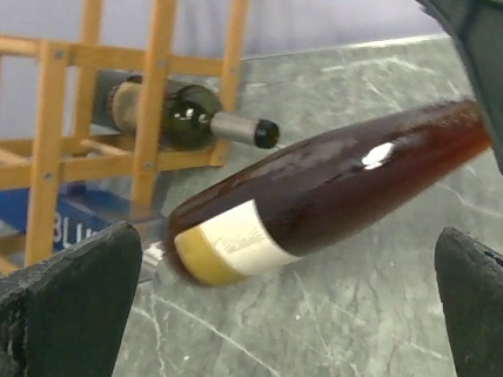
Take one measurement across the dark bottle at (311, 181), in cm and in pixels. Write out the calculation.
Actual size ≈ 6.8 cm
Opposite edges: (294, 144), (339, 240)
Apparent size = sqrt((339 - 294)^2 + (240 - 144)^2) = 106 px
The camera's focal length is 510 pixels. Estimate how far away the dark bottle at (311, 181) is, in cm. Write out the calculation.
Depth = focal length * actual size / apparent size = 510 * 6.8 / 106 = 32.7 cm
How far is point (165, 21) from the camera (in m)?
0.49
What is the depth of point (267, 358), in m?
0.43
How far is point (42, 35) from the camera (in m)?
0.74
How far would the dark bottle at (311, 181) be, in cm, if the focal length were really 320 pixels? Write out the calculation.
Depth = focal length * actual size / apparent size = 320 * 6.8 / 106 = 20.5 cm
